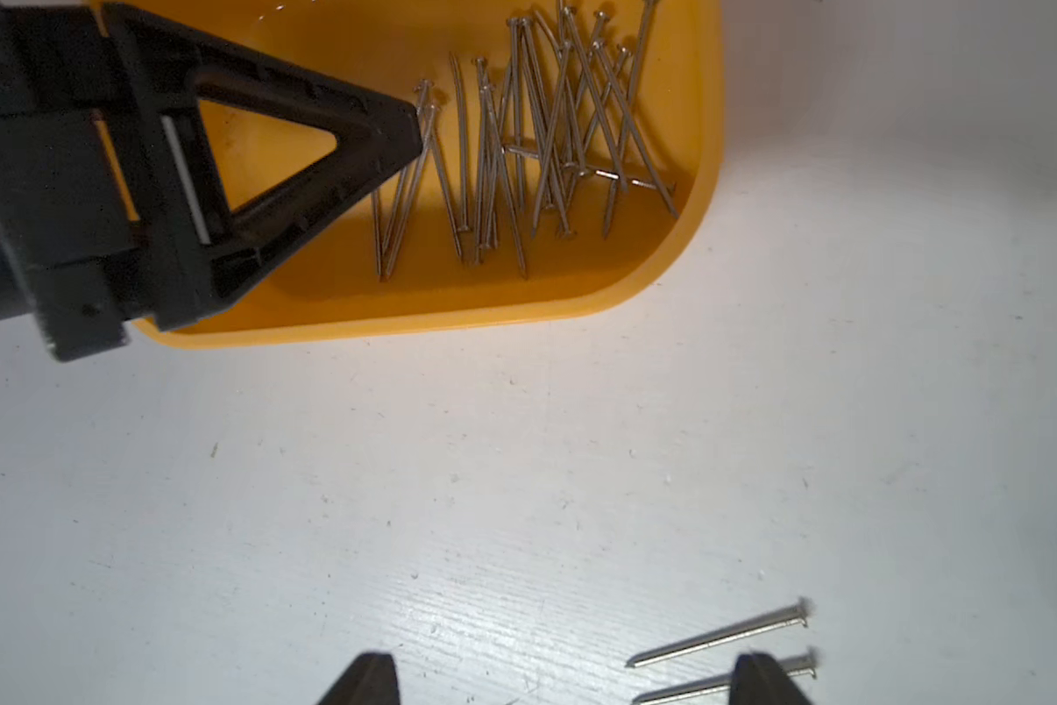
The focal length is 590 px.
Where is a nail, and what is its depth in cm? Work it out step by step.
Location: (796, 613)
Edges: (637, 667), (807, 610)
Span in the image = sqrt((807 - 637)^2 + (667 - 610)^2) = 179 px
Actual span ≈ 7.0 cm
Distance = focal length * actual span / span in the image = 590 * 7.0 / 179 = 23.1 cm
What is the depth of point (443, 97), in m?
0.257
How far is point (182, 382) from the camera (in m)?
0.308
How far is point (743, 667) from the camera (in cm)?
9.2
